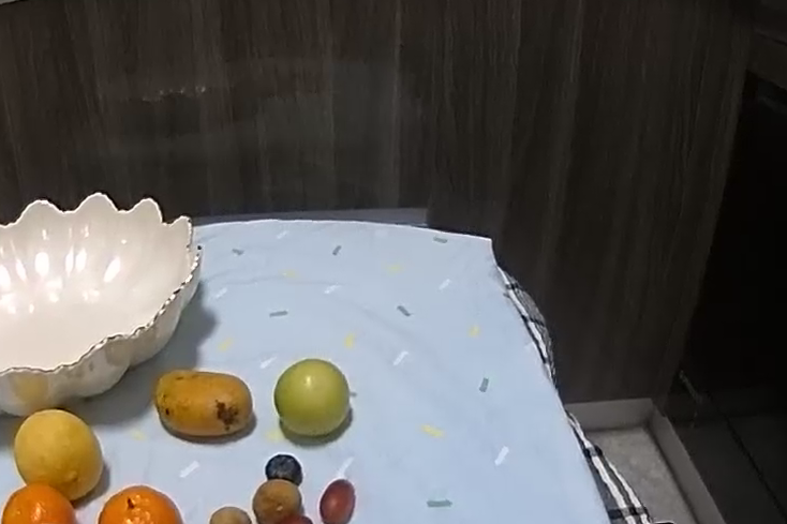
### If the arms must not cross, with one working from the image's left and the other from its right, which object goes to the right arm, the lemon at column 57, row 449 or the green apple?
the green apple

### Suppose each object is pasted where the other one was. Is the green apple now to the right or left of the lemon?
left

